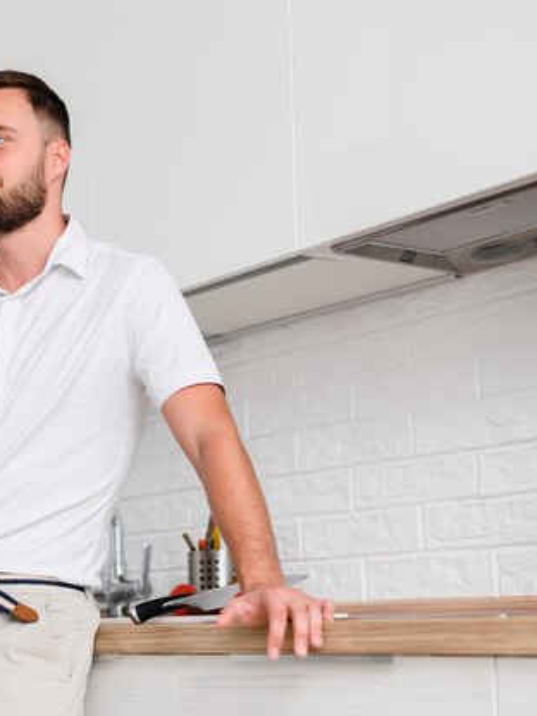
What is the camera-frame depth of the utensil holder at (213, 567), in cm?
274.6
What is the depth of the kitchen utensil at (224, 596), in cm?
202.5
